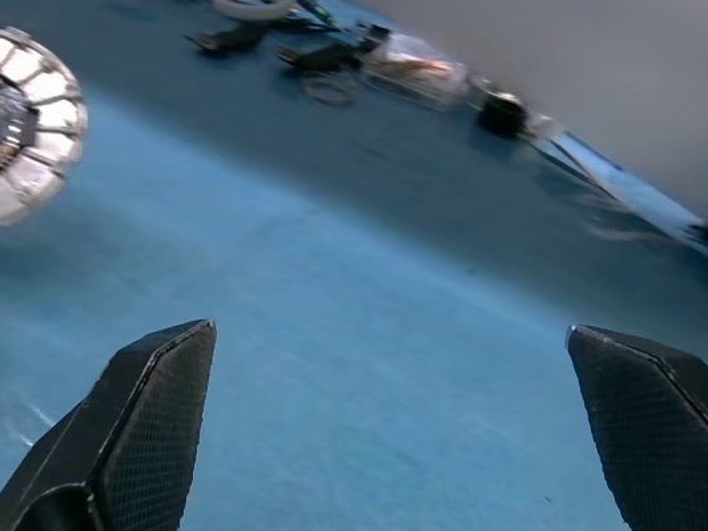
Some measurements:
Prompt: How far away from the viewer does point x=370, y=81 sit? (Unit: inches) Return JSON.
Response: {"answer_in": 19.9}

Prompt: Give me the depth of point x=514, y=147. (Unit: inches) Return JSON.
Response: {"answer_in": 20.0}

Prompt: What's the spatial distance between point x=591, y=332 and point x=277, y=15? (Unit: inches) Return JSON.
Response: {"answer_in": 19.2}

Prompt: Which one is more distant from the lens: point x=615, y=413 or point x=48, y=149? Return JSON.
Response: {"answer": "point x=48, y=149"}

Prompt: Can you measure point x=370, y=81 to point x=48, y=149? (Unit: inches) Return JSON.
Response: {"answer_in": 14.3}

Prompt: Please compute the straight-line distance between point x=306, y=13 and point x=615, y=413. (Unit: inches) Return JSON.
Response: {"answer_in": 19.9}

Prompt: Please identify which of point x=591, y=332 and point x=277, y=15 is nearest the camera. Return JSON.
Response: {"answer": "point x=591, y=332"}

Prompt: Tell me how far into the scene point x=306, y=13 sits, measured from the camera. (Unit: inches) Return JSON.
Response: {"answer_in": 20.1}

